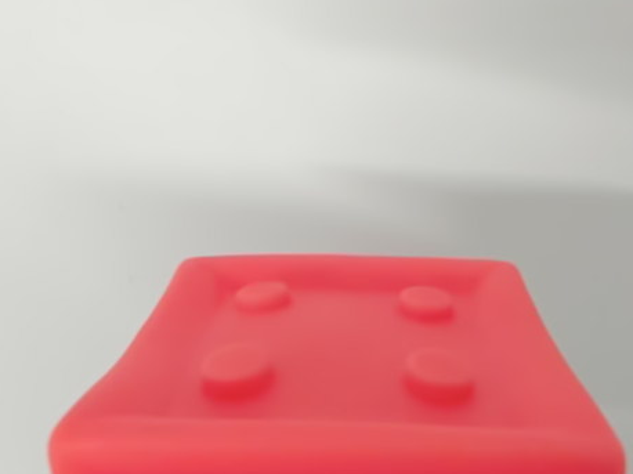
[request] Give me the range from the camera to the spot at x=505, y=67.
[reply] 6.9 inches
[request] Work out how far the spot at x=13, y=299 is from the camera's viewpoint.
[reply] 7.8 inches
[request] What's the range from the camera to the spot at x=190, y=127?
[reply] 7.2 inches
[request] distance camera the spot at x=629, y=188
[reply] 7.1 inches
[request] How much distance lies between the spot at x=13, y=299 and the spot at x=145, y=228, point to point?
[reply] 1.7 inches
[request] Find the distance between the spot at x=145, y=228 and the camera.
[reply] 7.5 inches
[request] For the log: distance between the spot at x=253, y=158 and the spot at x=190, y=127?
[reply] 0.7 inches
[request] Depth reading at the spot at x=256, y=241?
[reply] 7.4 inches
